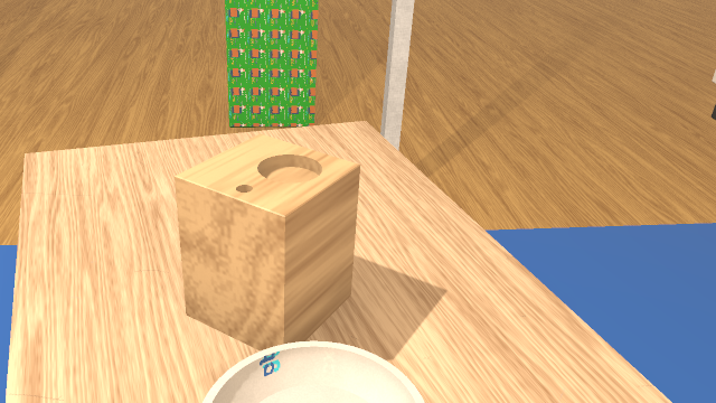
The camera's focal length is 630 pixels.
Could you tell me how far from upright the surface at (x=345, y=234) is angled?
0 degrees

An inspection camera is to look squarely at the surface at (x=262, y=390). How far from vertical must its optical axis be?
42 degrees

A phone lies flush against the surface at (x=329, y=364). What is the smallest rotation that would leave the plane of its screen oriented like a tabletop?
51 degrees

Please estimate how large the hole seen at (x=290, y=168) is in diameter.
3 centimeters

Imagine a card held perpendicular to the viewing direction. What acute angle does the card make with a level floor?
61 degrees

